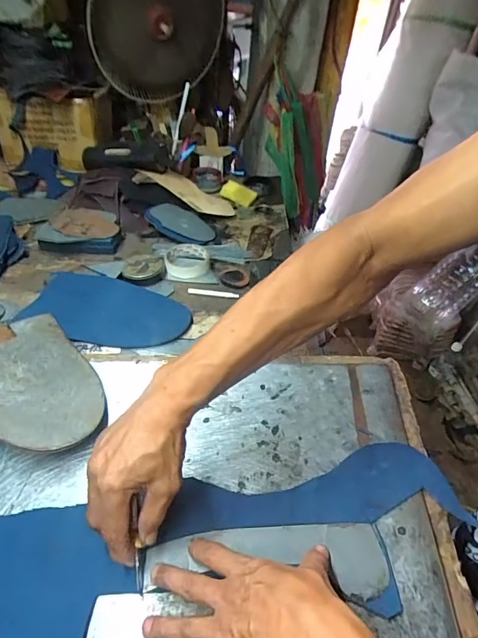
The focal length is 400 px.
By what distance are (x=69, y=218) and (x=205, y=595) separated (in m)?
0.758

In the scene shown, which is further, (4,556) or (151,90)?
(151,90)

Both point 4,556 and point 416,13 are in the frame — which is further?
point 416,13

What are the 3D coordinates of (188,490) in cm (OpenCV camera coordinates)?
(-5.1, 17.5, 40.7)

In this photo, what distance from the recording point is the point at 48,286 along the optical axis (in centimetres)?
69.3

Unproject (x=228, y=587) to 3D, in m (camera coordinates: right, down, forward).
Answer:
(-0.008, 0.205, 0.305)

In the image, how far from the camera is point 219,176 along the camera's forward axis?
106.3 cm

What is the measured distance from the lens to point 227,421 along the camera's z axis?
477 millimetres

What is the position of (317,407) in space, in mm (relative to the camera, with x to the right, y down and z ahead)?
(95, 107, 482)

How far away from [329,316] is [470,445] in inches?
55.92

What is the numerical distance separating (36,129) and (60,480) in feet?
2.962

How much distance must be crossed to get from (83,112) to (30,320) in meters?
0.631

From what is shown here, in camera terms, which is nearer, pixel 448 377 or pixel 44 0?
pixel 44 0

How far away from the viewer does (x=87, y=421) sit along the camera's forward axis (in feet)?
1.481

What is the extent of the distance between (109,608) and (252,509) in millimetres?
148

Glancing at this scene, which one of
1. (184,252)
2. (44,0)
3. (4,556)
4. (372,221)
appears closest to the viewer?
(372,221)

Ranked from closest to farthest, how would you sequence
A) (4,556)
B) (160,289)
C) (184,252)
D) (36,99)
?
(4,556) < (160,289) < (184,252) < (36,99)

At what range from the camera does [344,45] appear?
40.21 inches

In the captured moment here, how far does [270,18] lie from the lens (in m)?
1.027

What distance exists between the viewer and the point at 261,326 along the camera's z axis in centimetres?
35.0

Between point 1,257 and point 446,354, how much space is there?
1533 millimetres

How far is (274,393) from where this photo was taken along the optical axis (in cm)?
50.0

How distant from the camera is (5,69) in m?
0.921
